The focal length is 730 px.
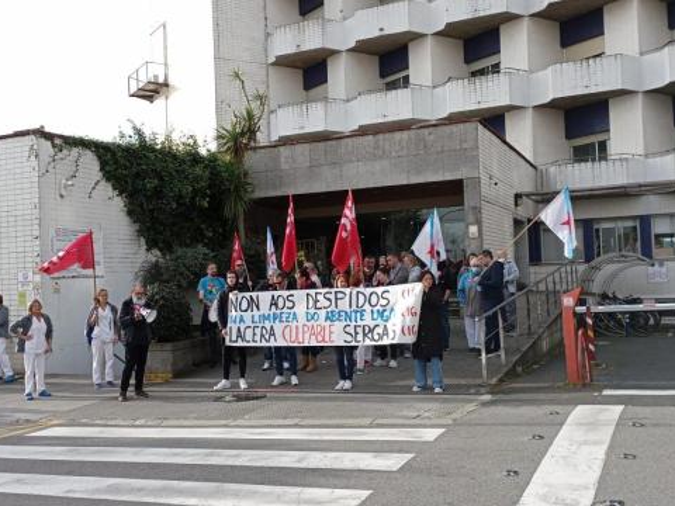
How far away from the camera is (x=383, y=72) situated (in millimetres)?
32155

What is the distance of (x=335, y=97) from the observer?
31.6m

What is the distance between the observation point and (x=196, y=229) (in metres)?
18.3

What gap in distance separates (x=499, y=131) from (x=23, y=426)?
23412 millimetres

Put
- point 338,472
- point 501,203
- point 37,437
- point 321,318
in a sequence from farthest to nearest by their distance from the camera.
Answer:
1. point 501,203
2. point 321,318
3. point 37,437
4. point 338,472

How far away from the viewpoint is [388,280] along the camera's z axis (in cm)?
1380

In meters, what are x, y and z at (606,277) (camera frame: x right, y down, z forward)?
(9.26, 0.85, 25.71)

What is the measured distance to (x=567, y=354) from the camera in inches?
430

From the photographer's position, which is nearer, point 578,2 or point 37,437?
point 37,437

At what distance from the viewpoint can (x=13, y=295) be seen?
49.3ft

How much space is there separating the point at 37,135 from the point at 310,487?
38.3ft

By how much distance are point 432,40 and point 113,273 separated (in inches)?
731

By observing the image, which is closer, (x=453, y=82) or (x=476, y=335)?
(x=476, y=335)

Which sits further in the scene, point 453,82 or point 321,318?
point 453,82

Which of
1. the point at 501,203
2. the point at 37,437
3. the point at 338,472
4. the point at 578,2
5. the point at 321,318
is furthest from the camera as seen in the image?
the point at 578,2

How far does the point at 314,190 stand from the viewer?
18745mm

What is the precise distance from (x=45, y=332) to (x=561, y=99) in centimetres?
2154

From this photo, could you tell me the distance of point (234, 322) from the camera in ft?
40.4

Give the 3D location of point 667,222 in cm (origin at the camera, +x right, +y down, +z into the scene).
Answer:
(1168, -107, 2659)

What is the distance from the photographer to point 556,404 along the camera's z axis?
31.2 ft

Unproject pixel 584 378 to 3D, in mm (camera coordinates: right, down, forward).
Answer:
(3660, 1871, 11066)

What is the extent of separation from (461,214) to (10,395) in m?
13.7

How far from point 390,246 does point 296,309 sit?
11.0 meters
